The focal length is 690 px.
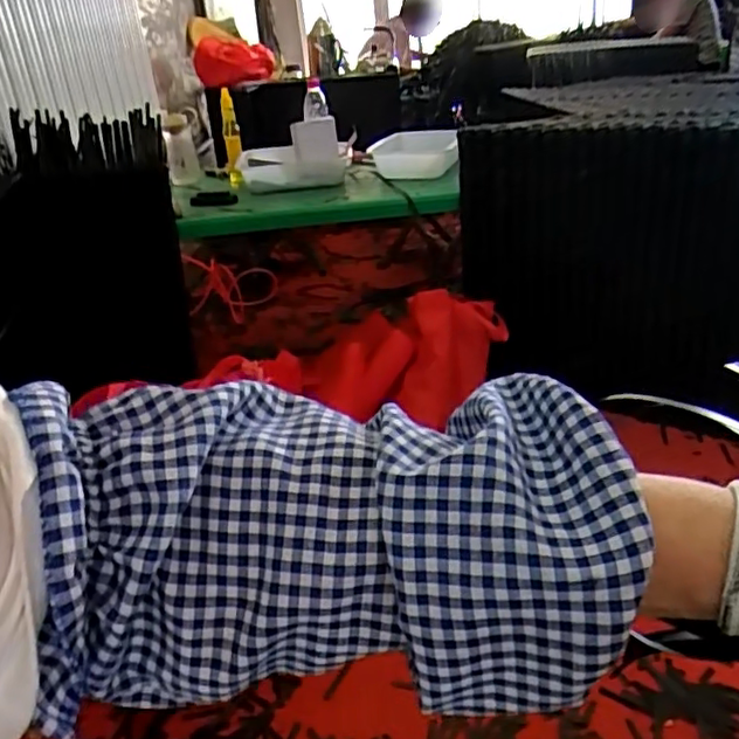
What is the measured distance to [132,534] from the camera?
24.1cm

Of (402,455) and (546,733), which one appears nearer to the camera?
(402,455)

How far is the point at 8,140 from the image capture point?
4.304ft

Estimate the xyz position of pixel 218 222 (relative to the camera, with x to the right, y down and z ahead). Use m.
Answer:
(-0.322, -0.312, 1.474)

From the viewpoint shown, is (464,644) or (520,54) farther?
(520,54)

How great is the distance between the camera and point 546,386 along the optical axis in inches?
10.69

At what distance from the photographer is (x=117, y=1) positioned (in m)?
2.07

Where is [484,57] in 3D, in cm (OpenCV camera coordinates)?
(41.2, -111.6, 248.0)

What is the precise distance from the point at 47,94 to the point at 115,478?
162.6 cm

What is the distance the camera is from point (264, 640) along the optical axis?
24.7cm

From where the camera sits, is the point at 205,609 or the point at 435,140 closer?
the point at 205,609

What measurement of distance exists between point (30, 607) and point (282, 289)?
7.307 feet

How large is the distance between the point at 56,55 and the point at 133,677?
1.82 m

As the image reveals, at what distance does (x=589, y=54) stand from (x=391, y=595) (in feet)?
6.60

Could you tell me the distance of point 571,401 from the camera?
0.26m

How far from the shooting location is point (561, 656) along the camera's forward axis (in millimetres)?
229

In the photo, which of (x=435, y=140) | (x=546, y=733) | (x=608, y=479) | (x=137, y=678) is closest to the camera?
(x=608, y=479)

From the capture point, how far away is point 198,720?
36.99 inches

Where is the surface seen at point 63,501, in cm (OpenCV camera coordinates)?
(-9.5, 4.1, 21.6)

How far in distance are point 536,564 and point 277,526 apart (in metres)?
0.09

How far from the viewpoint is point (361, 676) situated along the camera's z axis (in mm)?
954

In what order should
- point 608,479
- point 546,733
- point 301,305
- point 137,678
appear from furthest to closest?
point 301,305, point 546,733, point 137,678, point 608,479

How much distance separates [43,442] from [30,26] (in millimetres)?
1733
